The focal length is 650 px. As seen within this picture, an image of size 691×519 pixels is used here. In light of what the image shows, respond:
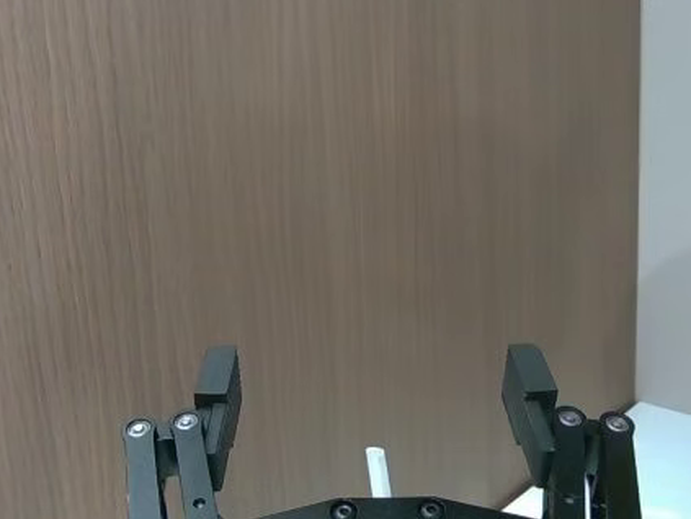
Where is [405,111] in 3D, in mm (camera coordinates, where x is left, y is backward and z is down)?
(-40, -425, -99)

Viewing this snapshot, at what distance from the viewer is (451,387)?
49.7 centimetres

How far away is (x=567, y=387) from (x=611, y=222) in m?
0.17

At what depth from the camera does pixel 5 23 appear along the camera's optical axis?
257 millimetres

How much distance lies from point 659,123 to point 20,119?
612 millimetres

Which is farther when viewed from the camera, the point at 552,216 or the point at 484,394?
the point at 552,216

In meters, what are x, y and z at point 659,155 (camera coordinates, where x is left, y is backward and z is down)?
(-0.330, -0.666, -0.109)

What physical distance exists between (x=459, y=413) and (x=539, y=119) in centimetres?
25.2

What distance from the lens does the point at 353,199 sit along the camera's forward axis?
0.40 meters

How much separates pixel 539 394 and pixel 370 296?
260 millimetres

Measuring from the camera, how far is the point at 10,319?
27.3 centimetres

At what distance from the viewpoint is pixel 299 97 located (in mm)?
363

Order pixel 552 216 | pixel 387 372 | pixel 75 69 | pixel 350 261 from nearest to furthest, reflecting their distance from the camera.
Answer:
pixel 75 69 → pixel 350 261 → pixel 387 372 → pixel 552 216

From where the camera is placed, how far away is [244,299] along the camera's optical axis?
1.163 feet

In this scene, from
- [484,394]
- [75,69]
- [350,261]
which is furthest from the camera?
[484,394]

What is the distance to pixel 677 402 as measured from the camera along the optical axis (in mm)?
715

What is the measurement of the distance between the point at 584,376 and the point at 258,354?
412mm

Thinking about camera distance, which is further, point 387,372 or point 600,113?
point 600,113

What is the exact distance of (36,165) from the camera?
272 mm

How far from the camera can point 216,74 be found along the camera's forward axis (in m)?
0.33

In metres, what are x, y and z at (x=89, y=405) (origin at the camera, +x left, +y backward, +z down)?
(0.119, -0.301, 0.068)

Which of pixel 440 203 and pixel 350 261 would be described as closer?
pixel 350 261

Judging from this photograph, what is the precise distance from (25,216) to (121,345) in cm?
7.6
